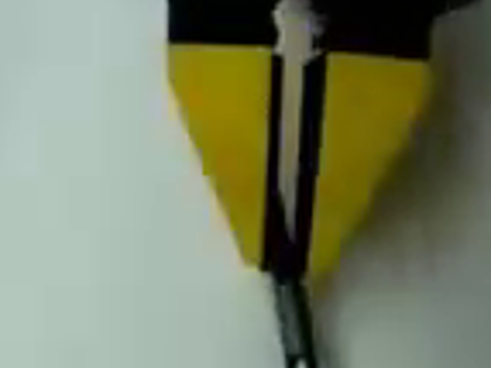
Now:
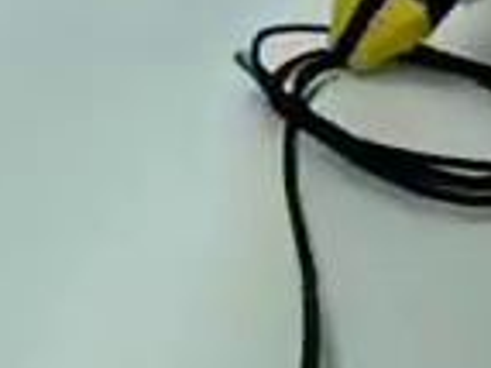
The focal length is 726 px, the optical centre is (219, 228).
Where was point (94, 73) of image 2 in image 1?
out of view
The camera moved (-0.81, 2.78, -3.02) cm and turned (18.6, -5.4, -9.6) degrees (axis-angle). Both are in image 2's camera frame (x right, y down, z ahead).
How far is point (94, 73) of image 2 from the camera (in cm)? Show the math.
Same point in image 1: out of view, so can't triangulate
Estimated depth: about 35.1 cm
